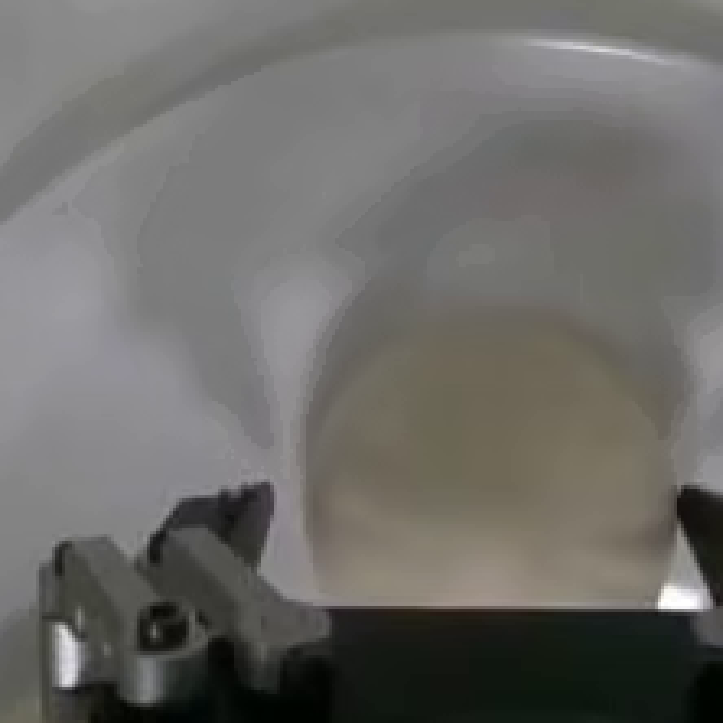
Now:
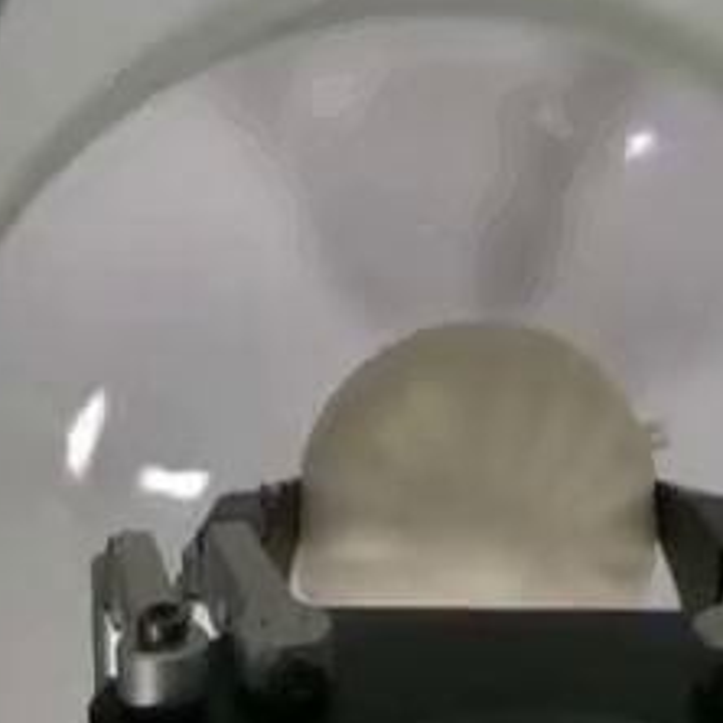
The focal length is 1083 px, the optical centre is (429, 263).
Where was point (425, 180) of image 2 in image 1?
[397, 254]
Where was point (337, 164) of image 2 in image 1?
[280, 253]
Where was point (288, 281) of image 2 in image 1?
[243, 413]
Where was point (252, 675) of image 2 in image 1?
on the gripper
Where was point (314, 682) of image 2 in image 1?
on the gripper
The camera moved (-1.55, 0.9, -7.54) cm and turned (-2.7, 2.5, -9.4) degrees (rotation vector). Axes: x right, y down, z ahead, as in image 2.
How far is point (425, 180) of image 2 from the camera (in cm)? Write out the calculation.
Same point in image 1: (397, 254)
Lens distortion: small
Without the rotation = (397, 254) rotated by (2.7, -2.5, 9.4) degrees = (356, 194)
Disparity in x = 356 - 425 = -69 px
Pixels from centre = 356 - 429 = -73 px
Depth = (focal length * move right - pixels from centre * move ahead) / disparity = (1083 * (-1.55) - (-73) * (-7.54)) / (-69) = (-1678.65 - 550.42) / (-69) = -2229.07 / (-69) = 32.3 cm
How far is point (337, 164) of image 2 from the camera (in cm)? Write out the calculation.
Same point in image 1: (280, 253)
Lens distortion: small
Without the rotation = (280, 253) rotated by (2.7, -2.5, 9.4) degrees = (239, 174)
Disparity in x = 239 - 337 = -98 px
Pixels from centre = 239 - 429 = -190 px
Depth = (focal length * move right - pixels from centre * move ahead) / disparity = (1083 * (-1.55) - (-190) * (-7.54)) / (-98) = (-1678.65 - 1432.6) / (-98) = -3111.25 / (-98) = 31.7 cm
